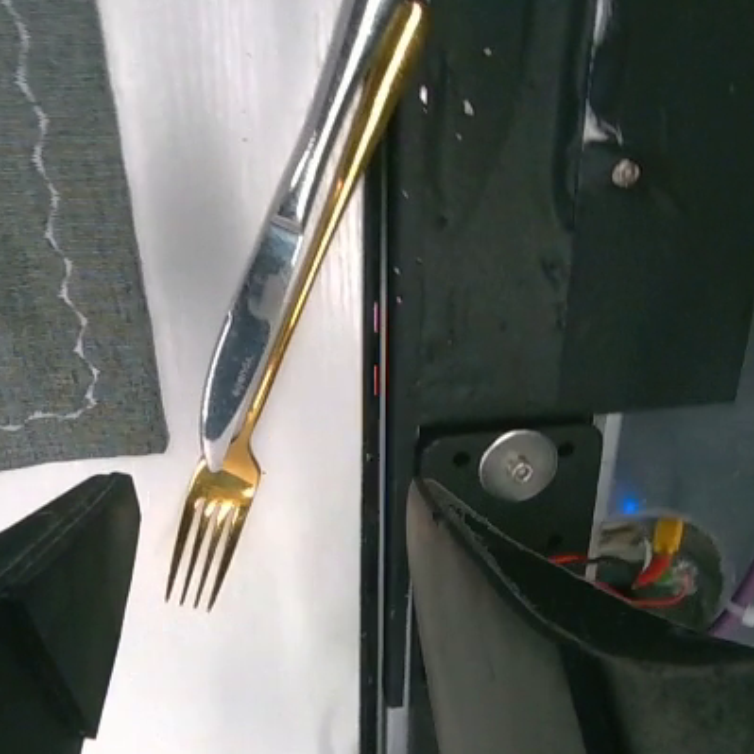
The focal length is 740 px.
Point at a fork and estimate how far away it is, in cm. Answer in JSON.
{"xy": [222, 494], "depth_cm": 27.3}
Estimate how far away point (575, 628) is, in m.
0.075
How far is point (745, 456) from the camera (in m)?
0.291
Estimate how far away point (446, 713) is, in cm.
10.8
